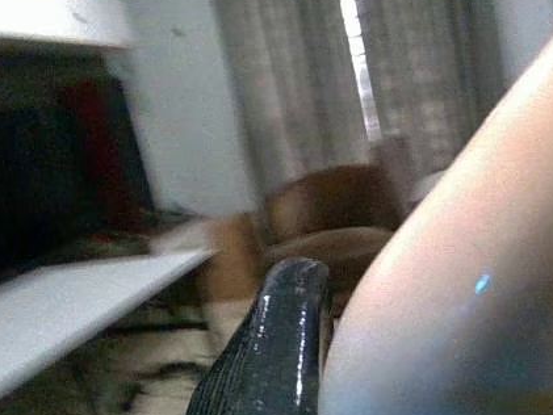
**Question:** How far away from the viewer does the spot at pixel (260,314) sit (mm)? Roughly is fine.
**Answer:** The depth is 71mm.

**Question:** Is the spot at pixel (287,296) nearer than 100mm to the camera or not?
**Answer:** yes

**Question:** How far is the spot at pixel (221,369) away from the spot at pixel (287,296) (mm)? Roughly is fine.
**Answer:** 14mm or so.

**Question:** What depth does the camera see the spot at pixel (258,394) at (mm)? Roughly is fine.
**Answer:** Maybe 58mm.

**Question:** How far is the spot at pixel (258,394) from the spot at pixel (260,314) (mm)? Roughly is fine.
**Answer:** Looks like 15mm.

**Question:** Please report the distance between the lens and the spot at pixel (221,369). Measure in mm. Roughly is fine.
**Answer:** 67mm or so.

